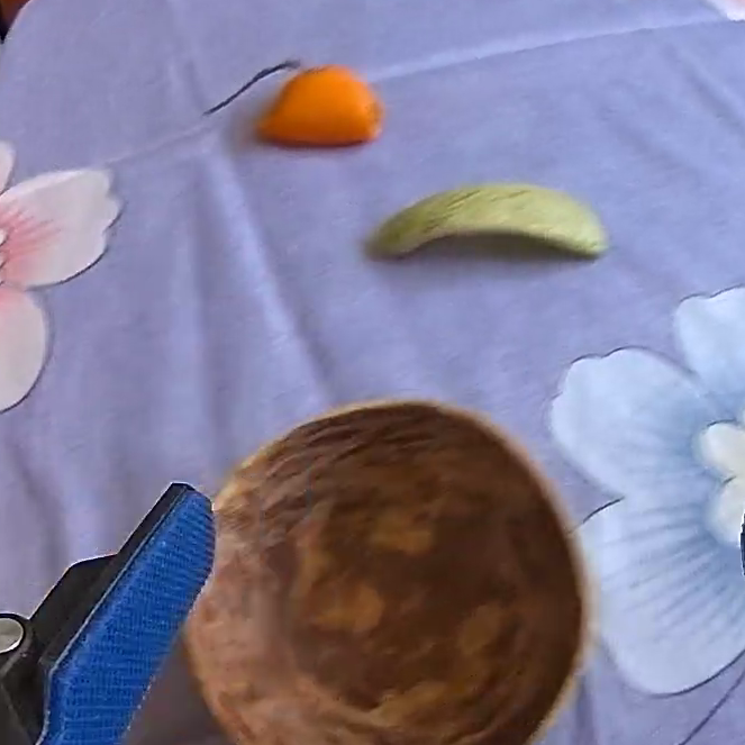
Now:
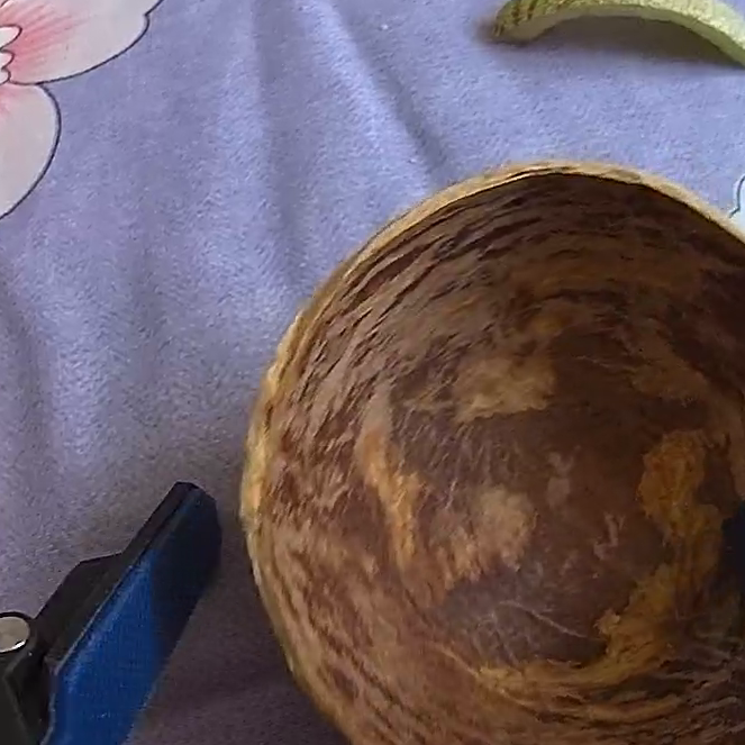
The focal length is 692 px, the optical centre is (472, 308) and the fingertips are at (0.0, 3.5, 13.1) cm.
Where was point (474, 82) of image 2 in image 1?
[358, 298]
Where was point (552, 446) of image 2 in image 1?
[389, 582]
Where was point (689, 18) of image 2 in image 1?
[531, 231]
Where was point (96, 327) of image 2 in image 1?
[92, 495]
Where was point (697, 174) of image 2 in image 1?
[526, 369]
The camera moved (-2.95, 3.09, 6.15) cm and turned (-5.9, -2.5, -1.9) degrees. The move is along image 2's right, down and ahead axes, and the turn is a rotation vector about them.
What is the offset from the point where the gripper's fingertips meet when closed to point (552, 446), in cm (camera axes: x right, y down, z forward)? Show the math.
In image 1: (389, 582)
Lens distortion: significant, but it mostly cancels in the depth
Without the rotation = (389, 582) rotated by (5.9, 2.5, 1.9) degrees = (414, 499)
Shift in x = 414 − 552 = -138 px
Pixels from centre = 414 − 472 = -58 px
Depth = (focal length × move right − pixels from centre × move ahead) / shift = (692 × (-2.95) − (-58) × 6.15) / (-138) = (-2041.4 − (-356.7)) / (-138) = -1684.7 / (-138) = 12.2 cm
Right of the camera = (x − centre x) × depth / focal length = (552 − 472) × 12.2 / 692 = 1.4 cm
Down from the camera = (y − centre y) × depth / focal length = (446 − 308) × 12.2 / 692 = 2.4 cm
From the fingertips = (right, down, depth) − fingertips = (1.4, 2.4, 12.2) − (0.0, 3.5, 13.1) = (1.4, -1.1, -0.9) cm
Between the fingers? maybe
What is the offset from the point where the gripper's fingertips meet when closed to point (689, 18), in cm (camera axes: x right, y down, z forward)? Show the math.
In image 1: (531, 231)
Lens distortion: too large to triangulate
Estimated depth ≈ 17.7 cm
Right of the camera ≈ 6.1 cm
Down from the camera ≈ -8.2 cm
From the fingertips = (right, down, depth) − fingertips = (6.1, -8.2, 17.7) − (0.0, 3.5, 13.1) = (6.1, -11.7, 4.6) cm
Between the fingers? no
